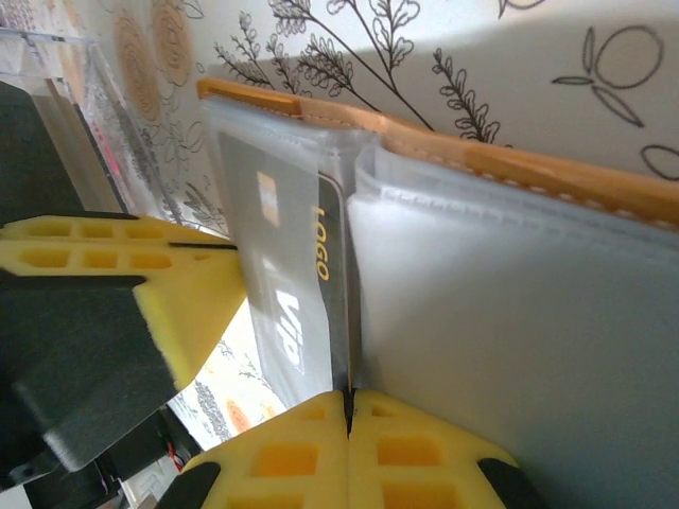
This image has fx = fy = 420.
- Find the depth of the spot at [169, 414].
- 43.8 cm from the camera.
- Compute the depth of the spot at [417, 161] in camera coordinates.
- I'd say 6.8 cm.
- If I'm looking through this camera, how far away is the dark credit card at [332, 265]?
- About 8.5 cm.
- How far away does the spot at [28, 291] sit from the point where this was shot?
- Estimated at 8.6 cm.
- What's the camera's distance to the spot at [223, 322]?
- That's 12.5 cm.
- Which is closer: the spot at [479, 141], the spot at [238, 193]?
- The spot at [479, 141] is the nearer one.
